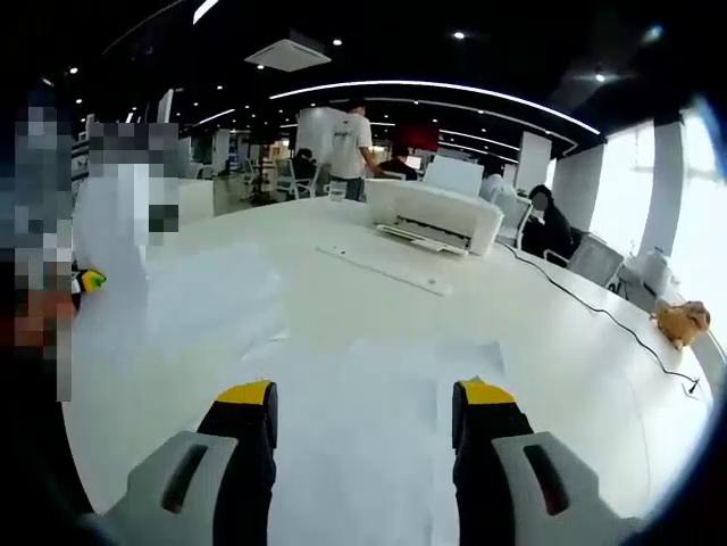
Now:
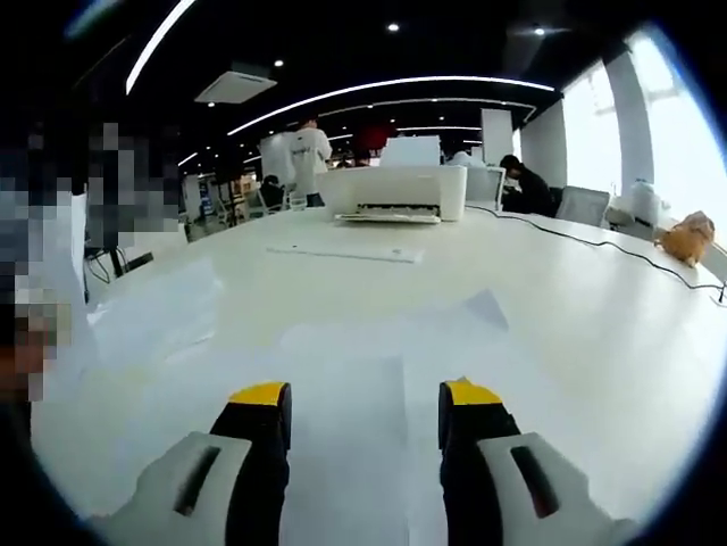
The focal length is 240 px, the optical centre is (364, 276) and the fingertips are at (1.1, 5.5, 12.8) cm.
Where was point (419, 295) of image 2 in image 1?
[446, 330]
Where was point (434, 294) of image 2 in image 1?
[457, 332]
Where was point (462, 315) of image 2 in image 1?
[475, 356]
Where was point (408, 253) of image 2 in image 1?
[440, 285]
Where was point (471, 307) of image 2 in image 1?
[482, 350]
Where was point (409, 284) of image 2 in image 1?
[439, 319]
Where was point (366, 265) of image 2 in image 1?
[406, 291]
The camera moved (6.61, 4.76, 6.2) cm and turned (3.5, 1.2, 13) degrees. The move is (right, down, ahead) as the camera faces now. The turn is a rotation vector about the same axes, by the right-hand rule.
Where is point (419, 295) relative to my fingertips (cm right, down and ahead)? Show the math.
Match in image 1: (446, 330)
Lens distortion: too large to triangulate
Depth ≈ 23.9 cm
Right of the camera = (x - centre x) · depth / focal length = (419 - 364) · 23.9 / 240 = 5.5 cm
Down from the camera = (y - centre y) · depth / focal length = (295 - 276) · 23.9 / 240 = 1.9 cm
From the fingertips = (right, down, depth) - fingertips = (5.5, 1.9, 23.9) - (1.1, 5.5, 12.8) = (4.4, -3.6, 11.1) cm
Would the fingertips close on that exact spot? no
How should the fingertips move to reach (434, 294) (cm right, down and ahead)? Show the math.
Match in image 1: (457, 332)
Lens distortion: too large to triangulate
Depth ≈ 23.9 cm
Right of the camera ≈ 7.2 cm
Down from the camera ≈ 1.8 cm
From the fingertips = (right, down, depth) - fingertips = (7.2, 1.8, 23.9) - (1.1, 5.5, 12.8) = (6.1, -3.7, 11.1) cm
Would the fingertips close on that exact spot? no
